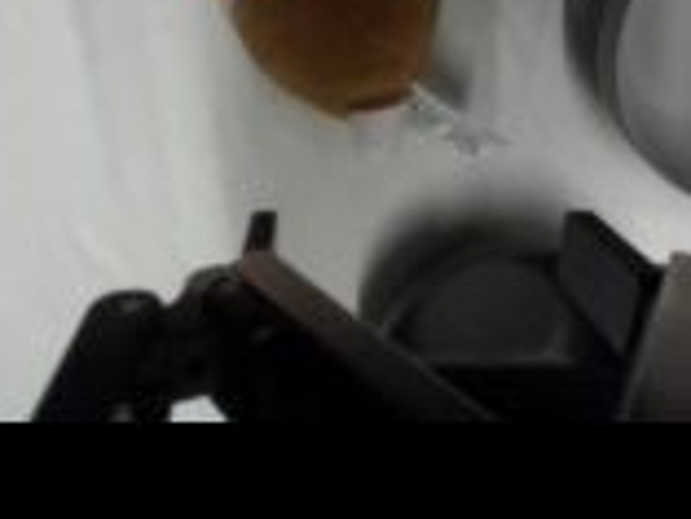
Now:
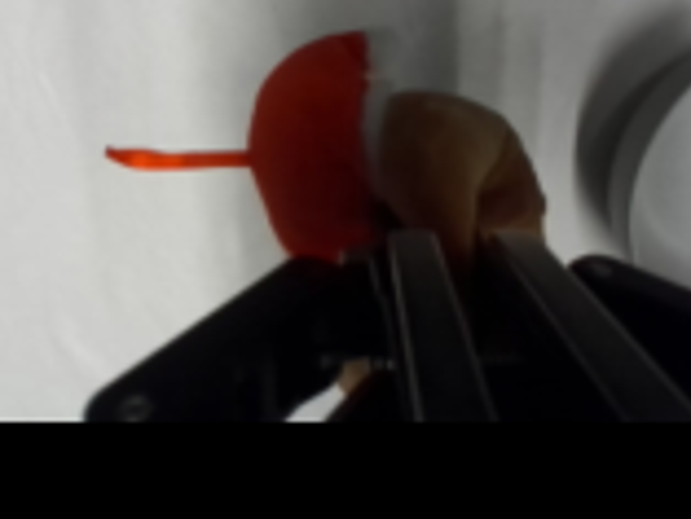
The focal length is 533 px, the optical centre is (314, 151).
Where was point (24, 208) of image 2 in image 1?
[28, 108]
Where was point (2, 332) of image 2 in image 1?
[18, 232]
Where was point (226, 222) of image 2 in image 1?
[228, 109]
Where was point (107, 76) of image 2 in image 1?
out of view
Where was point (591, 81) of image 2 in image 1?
out of view
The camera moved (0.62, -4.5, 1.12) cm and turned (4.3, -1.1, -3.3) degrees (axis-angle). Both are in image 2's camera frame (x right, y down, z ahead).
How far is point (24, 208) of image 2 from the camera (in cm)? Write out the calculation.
Match in image 1: (28, 108)
Lens distortion: small
Corrected for the turn = (28, 108) rotated by (-4.3, 1.1, 3.3) degrees = (44, 132)
Shift in y = 132 - 208 = -76 px
Pixels from centre = 132 - 151 = -19 px
Depth = (focal length × move down - pixels from centre × move ahead) / shift = (533 × (-4.5) - (-19) × 1.12) / (-76) = (-2398.5 - (-21.28)) / (-76) = -2377.22 / (-76) = 31.3 cm
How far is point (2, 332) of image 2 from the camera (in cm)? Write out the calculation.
Match in image 1: (18, 232)
Lens distortion: small
Corrected for the turn = (18, 232) rotated by (-4.3, 1.1, 3.3) degrees = (22, 255)
Shift in y = 255 - 332 = -77 px
Pixels from centre = 255 - 151 = 104 px
Depth = (focal length × move down - pixels from centre × move ahead) / shift = (533 × (-4.5) - 104 × 1.12) / (-77) = (-2398.5 - 116.48) / (-77) = -2514.98 / (-77) = 32.7 cm
